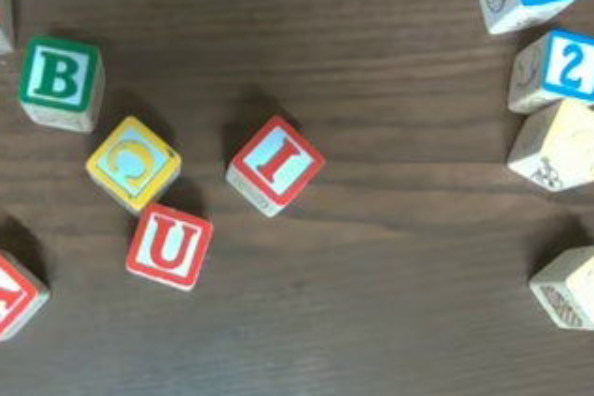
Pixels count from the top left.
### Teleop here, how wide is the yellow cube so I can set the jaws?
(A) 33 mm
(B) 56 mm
(A) 33 mm

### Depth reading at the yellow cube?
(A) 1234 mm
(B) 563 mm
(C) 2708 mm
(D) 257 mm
(D) 257 mm

